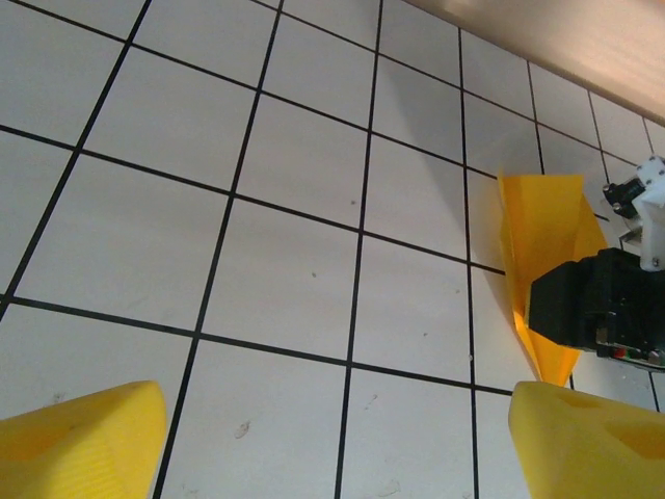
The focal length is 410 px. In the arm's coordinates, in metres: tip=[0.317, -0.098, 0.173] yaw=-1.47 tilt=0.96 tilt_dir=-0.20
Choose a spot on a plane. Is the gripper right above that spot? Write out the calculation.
Plane: pixel (544, 234)
Going straight down, the gripper lands at: (222, 424)
Offset right in the picture ≈ 0.255 m
Offset up in the picture ≈ 0.157 m
Picture right, in the arm's axes = (cos(yaw), sin(yaw)) = (cos(-1.47), sin(-1.47)) = (0.101, -0.995)
Picture up, in the arm's axes = (-sin(yaw), cos(yaw)) = (0.995, 0.101)
Move = offset right × picture right + offset up × picture up = 0.255 × (0.101, -0.995) + 0.157 × (0.995, 0.101) = (0.182, -0.238) m
New position = tip + move = (0.317, -0.098) + (0.182, -0.238) = (0.499, -0.336) m
Distance to move = √(0.182² + (-0.238)²) = 0.300 m
Lined up (within 0.02 m)? 0.300 ≥ 0.02, so no
